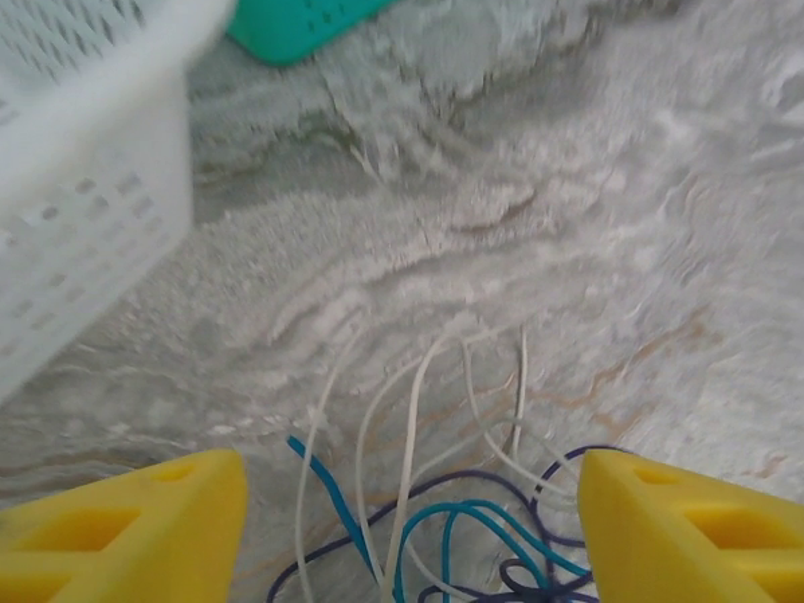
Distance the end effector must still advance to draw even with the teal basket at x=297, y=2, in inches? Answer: 7in
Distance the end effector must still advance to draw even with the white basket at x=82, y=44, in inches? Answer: 5in
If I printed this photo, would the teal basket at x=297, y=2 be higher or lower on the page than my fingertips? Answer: Higher
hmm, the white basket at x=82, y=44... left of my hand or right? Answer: Left
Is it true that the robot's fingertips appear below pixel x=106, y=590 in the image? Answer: No
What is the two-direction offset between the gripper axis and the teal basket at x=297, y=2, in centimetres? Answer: 5cm left, 8cm up
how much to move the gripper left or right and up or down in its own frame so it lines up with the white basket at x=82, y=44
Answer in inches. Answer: 5in left, 3in up
